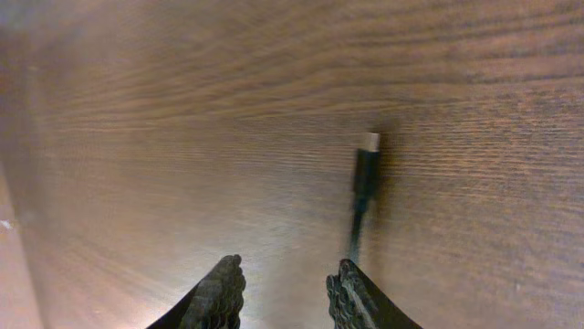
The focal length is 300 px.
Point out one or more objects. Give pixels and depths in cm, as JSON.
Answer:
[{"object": "charger", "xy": [366, 186], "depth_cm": 13.1}]

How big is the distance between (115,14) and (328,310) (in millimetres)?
280

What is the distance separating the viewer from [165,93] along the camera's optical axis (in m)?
0.220

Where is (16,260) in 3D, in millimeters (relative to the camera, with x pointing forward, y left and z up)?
(650, 603, -215)

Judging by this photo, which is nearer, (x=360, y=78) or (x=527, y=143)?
(x=527, y=143)

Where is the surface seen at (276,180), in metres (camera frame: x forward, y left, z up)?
(0.164, 0.007, -0.009)

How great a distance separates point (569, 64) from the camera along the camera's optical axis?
8.6 cm

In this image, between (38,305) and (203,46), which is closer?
(203,46)

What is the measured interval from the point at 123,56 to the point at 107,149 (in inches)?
4.08

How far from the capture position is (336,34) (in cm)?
13.0

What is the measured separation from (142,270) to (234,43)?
24.5 cm

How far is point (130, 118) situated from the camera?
0.853 feet

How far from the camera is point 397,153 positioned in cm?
12.1

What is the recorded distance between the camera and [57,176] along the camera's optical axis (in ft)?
1.405

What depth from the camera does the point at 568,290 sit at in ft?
0.308

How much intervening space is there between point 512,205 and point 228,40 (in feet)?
0.515

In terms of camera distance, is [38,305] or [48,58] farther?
[38,305]

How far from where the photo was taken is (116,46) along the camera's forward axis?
256mm
